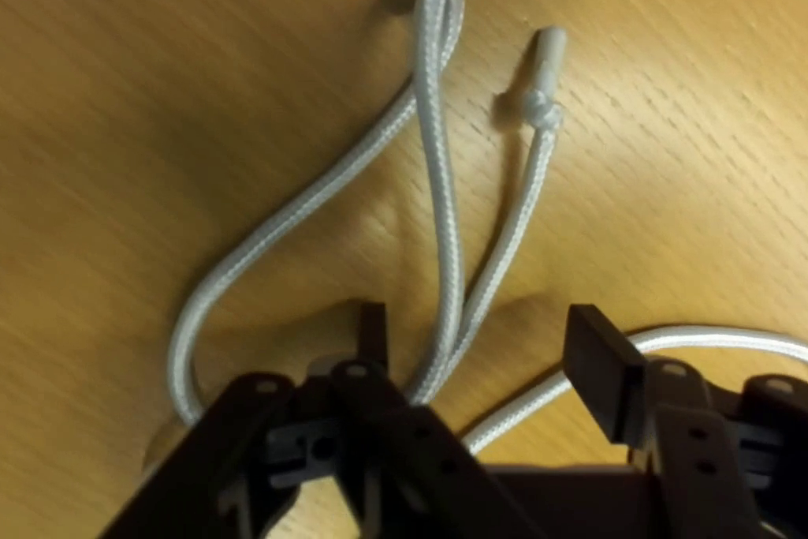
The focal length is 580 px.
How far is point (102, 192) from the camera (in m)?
0.155
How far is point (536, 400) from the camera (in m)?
0.183
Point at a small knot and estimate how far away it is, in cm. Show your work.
Pixel: (541, 111)
Edges: (523, 109), (562, 111)
Span in pixels = √((562 - 523)² + (111 - 109)²) = 39 px
Real span ≈ 1.0 cm
Depth = focal length · real span / span in pixels = 580 · 1.0 / 39 = 14.9 cm
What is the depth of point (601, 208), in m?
0.178
